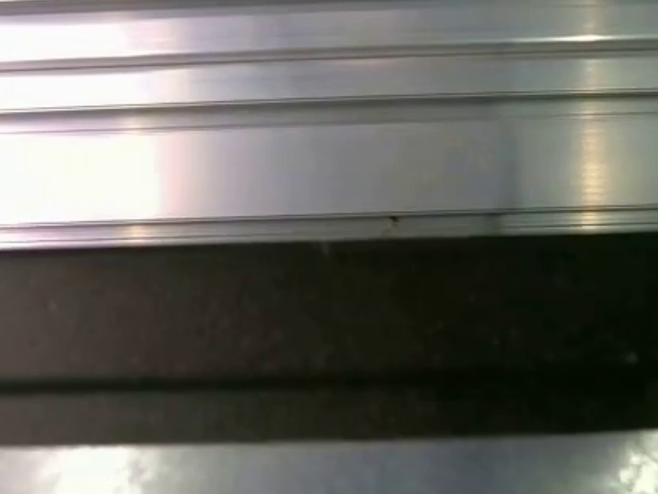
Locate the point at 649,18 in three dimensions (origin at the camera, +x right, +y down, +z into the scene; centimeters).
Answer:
(10.9, -7.8, 20.2)

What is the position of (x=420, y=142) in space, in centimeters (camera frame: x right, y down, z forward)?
(3.1, -3.5, 21.0)

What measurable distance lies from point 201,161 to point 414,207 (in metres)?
0.07

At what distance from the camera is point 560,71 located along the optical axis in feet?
0.67

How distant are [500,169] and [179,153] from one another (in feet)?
0.36

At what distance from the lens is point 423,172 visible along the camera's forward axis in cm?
20.9

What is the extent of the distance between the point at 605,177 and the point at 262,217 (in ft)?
0.38

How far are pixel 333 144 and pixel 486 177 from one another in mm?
53

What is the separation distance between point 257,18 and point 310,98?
3.4 centimetres

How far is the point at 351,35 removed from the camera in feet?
0.70

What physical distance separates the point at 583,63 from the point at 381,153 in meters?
0.07

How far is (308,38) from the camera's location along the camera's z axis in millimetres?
214

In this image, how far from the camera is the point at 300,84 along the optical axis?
0.21m

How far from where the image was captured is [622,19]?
203mm

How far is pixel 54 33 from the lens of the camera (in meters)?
0.22

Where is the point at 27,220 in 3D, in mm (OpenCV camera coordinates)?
(-103, -9, 220)

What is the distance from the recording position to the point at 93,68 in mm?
221

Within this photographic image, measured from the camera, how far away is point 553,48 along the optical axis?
205mm
